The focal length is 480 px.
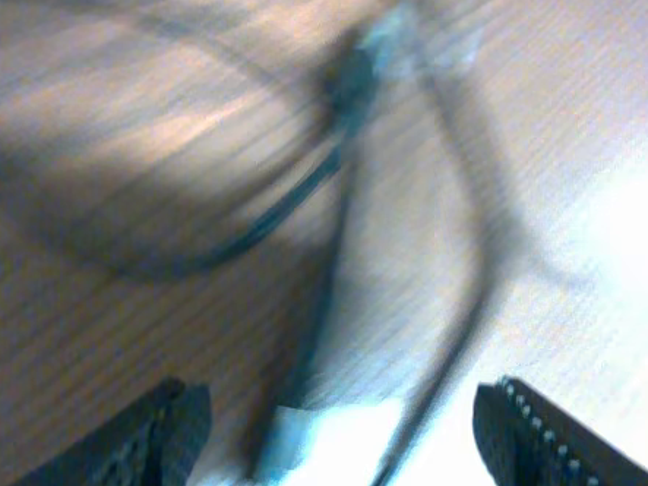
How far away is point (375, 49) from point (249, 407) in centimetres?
11.6

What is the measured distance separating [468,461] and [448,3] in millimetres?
157

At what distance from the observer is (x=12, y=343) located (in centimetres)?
10.8

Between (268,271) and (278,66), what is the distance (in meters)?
0.061

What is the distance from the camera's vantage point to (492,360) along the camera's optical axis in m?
0.155

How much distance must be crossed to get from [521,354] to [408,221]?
0.201 feet

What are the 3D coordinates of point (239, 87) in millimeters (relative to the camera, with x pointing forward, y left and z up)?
(136, 24, 44)

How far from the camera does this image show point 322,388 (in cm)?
13.3

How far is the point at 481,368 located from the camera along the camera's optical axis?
0.153 m

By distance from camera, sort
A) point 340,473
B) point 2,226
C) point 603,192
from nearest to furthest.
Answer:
point 2,226 → point 340,473 → point 603,192

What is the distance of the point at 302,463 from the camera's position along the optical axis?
0.128 meters

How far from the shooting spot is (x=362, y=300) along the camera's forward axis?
141 millimetres

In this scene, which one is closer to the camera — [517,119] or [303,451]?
[303,451]

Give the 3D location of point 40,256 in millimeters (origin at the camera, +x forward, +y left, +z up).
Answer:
(112, 66, -3)

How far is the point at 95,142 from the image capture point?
12.0cm

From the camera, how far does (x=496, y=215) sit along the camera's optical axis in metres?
0.164

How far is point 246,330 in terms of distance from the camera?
5.01 inches

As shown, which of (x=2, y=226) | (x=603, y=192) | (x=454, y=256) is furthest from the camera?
(x=603, y=192)

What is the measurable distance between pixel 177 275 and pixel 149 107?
45 mm

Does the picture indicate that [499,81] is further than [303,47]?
Yes

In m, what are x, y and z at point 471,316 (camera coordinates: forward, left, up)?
(0.154, -0.049, -0.024)

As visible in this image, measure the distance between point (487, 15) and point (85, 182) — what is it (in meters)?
0.151

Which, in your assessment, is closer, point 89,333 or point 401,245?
point 89,333
